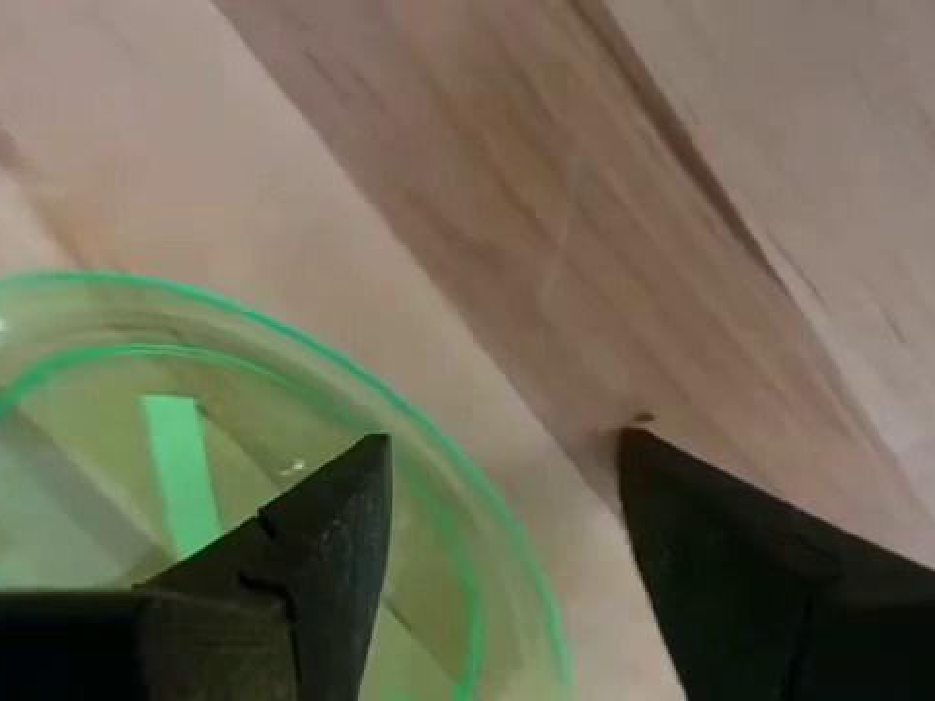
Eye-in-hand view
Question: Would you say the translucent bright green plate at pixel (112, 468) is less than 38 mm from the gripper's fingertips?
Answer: Nope.

